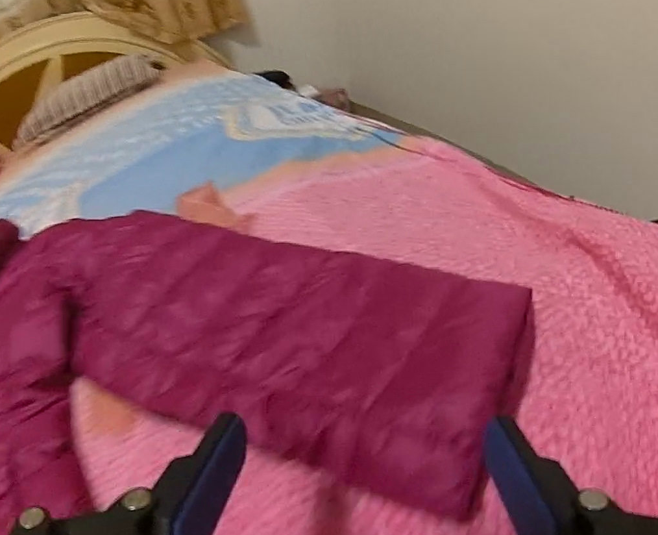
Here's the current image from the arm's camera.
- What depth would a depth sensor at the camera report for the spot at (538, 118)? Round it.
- Looks like 1.10 meters.
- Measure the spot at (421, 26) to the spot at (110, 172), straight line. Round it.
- Somewhere around 1.27 meters.
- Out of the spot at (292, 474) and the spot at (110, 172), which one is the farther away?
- The spot at (110, 172) sits farther back.
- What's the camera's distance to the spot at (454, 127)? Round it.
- It's about 1.48 meters away.
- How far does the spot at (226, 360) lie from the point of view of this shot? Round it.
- Looks like 0.21 meters.
